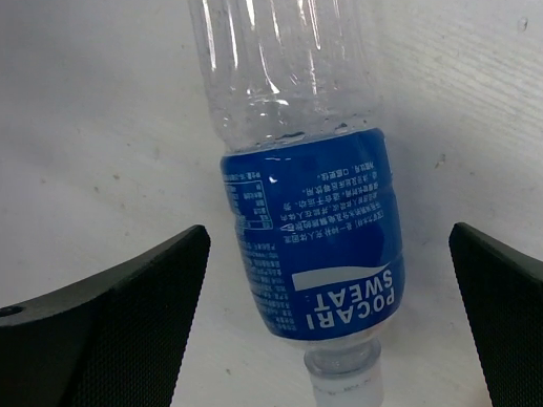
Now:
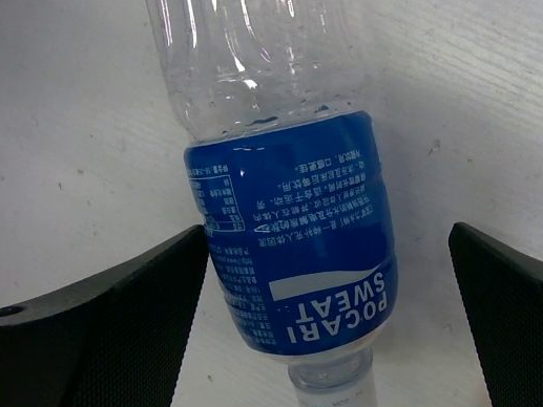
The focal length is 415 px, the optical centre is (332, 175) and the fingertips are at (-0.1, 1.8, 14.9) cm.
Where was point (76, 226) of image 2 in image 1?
[109, 226]
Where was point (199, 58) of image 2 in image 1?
[239, 81]
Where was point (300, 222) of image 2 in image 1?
[321, 222]
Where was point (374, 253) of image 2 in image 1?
[384, 252]
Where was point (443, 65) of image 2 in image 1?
[450, 89]
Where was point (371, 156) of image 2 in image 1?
[383, 168]
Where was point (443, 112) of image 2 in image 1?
[449, 130]
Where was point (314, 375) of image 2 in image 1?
[328, 362]
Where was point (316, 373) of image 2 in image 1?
[329, 361]
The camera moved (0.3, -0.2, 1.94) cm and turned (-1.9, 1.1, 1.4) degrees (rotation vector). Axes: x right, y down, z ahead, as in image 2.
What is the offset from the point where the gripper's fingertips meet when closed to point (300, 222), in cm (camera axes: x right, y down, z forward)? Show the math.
Match in image 1: (321, 222)
Lens distortion: small
Without the rotation = (321, 222) rotated by (1.9, -1.1, -1.4) degrees = (314, 208)
Shift in x = 314 - 300 = 14 px
Pixels from centre = 314 - 332 = -18 px
Depth = (focal length · move right - pixels from centre · move ahead) / shift = (415 · 0.3 - (-18) · 1.94) / 14 = (124.5 - (-34.92)) / 14 = 159.42 / 14 = 11.4 cm
Right of the camera = (x - centre x) · depth / focal length = (300 - 332) · 11.4 / 415 = -0.9 cm
Down from the camera = (y - centre y) · depth / focal length = (222 - 175) · 11.4 / 415 = 1.3 cm
Offset = (right, down, depth) - fingertips = (-0.9, 1.3, 11.4) - (-0.1, 1.8, 14.9) = (-0.8, -0.5, -3.5) cm
Between the fingers? no
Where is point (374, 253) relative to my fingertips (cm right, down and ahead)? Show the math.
Match in image 1: (384, 252)
Lens distortion: small
Without the rotation = (384, 252) rotated by (1.9, -1.1, -1.4) degrees = (377, 237)
Shift in y = 237 - 253 = -16 px
Pixels from centre = 237 - 175 = 62 px
Depth = (focal length · move down - pixels from centre · move ahead) / shift = (415 · (-0.2) - 62 · 1.94) / (-16) = (-83 - 120.28) / (-16) = -203.28 / (-16) = 12.7 cm
Right of the camera = (x - centre x) · depth / focal length = (374 - 332) · 12.7 / 415 = 1.3 cm
Down from the camera = (y - centre y) · depth / focal length = (253 - 175) · 12.7 / 415 = 2.4 cm
Offset = (right, down, depth) - fingertips = (1.3, 2.4, 12.7) - (-0.1, 1.8, 14.9) = (1.4, 0.6, -2.2) cm
Between the fingers? maybe
